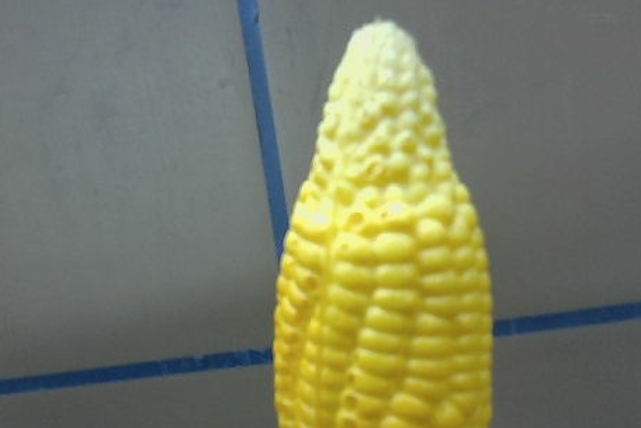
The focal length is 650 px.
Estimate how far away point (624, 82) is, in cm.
34.2
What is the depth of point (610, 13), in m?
0.338
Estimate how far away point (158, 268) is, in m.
0.378
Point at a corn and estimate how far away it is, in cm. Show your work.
Pixel: (384, 313)
Endpoints: (277, 302), (491, 302)
Span in the image = 491 - 277 = 214 px
Real span ≈ 4.0 cm
Distance from the camera = focal length × real span / span in the image = 650 × 4.0 / 214 = 12.1 cm
